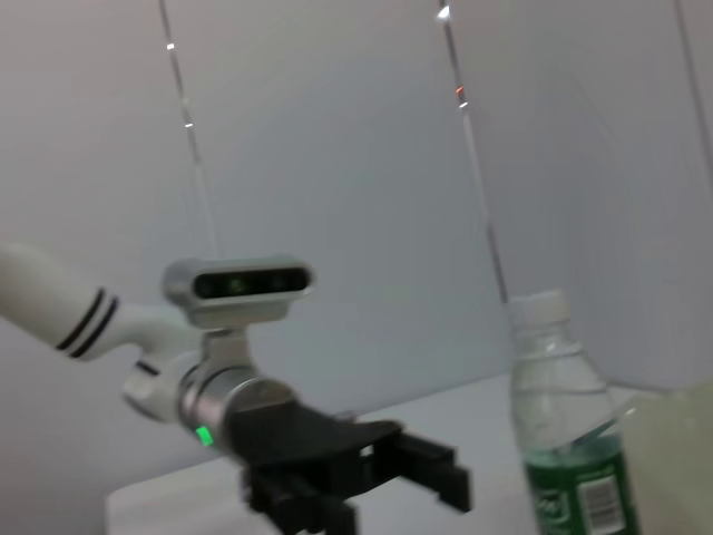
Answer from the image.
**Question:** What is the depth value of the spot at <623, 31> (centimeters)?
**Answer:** ~70.4 cm

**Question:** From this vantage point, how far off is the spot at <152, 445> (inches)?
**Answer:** ~32.7 in

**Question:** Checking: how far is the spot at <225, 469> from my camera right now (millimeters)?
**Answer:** ~795 mm

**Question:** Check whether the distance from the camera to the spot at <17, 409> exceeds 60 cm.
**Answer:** yes

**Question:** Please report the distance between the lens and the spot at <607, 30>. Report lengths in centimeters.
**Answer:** ~72.2 cm

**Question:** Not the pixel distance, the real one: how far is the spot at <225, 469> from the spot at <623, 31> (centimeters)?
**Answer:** ~65.1 cm

